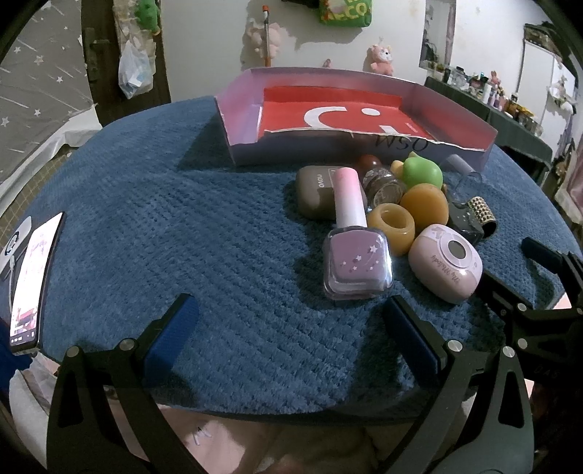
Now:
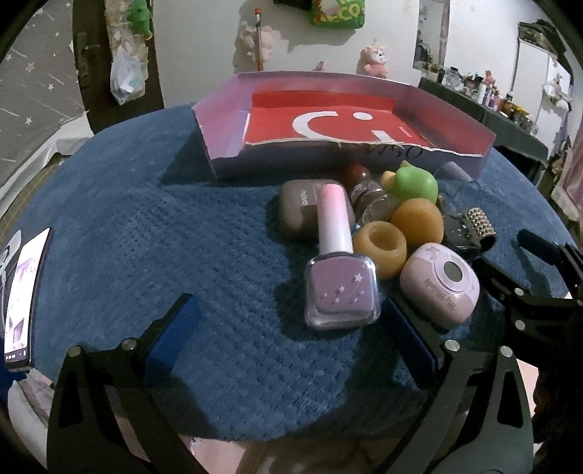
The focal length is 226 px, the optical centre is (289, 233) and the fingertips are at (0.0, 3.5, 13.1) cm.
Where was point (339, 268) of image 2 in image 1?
[356, 240]
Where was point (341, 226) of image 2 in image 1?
[356, 203]
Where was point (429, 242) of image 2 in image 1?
[435, 223]
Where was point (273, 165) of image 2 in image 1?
[289, 153]
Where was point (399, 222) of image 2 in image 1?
[408, 205]
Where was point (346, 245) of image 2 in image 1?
[361, 220]
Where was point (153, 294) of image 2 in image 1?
[174, 269]
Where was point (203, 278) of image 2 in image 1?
[225, 253]
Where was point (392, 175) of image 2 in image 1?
[401, 165]
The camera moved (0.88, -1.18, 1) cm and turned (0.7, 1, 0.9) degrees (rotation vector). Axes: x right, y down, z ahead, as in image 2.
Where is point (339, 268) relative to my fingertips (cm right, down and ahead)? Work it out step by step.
Same point in image 1: (356, 240)
Lens distortion: small
With the camera's turn undone = (356, 240) rotated by (-0.7, -1, -0.9) degrees = (352, 242)
Parallax in y = 242 - 268 = -26 px
Pixels from centre = 242 - 233 = 9 px
Depth = (focal length · move down - pixels from centre · move ahead) / parallax = (226 · (-1.18) - 9 · 1) / (-26) = (-266.68 - 9) / (-26) = -275.68 / (-26) = 10.6 cm
Right of the camera = (x - centre x) · depth / focal length = (339 - 289) · 10.6 / 226 = 2.3 cm
Down from the camera = (y - centre y) · depth / focal length = (268 - 233) · 10.6 / 226 = 1.6 cm
Offset = (right, down, depth) - fingertips = (2.3, 1.6, 10.6) - (0.0, 3.5, 13.1) = (2.3, -1.9, -2.5) cm
Between the fingers? no
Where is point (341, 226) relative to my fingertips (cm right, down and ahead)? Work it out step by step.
Same point in image 1: (356, 203)
Lens distortion: small
With the camera's turn undone = (356, 203) rotated by (-0.7, -1, -0.9) degrees = (351, 205)
Parallax in y = 205 - 226 = -21 px
Pixels from centre = 205 - 233 = -28 px
Depth = (focal length · move down - pixels from centre · move ahead) / parallax = (226 · (-1.18) - (-28) · 1) / (-21) = (-266.68 - (-28)) / (-21) = -238.68 / (-21) = 11.4 cm
Right of the camera = (x - centre x) · depth / focal length = (341 - 289) · 11.4 / 226 = 2.6 cm
Down from the camera = (y - centre y) · depth / focal length = (226 - 233) · 11.4 / 226 = -0.4 cm
Offset = (right, down, depth) - fingertips = (2.6, -0.4, 11.4) - (0.0, 3.5, 13.1) = (2.6, -3.9, -1.7) cm
Between the fingers? no
